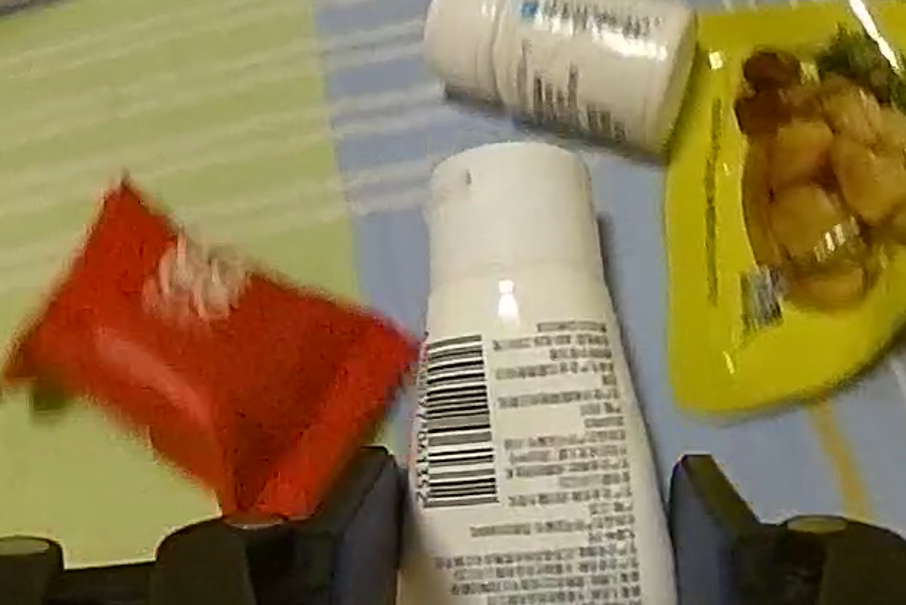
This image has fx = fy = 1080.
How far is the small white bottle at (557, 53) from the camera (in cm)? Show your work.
Physical size ≈ 4.9 cm
Edges: (424, 20), (686, 85)
Size in pixels = √((686 − 424)² + (85 − 20)²) = 270 px
Depth = focal length × physical size ÷ size in pixels = 1080 × 4.9 ÷ 270 = 19.6 cm
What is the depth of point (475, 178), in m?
0.18
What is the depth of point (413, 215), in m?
0.20
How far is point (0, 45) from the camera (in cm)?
21.8
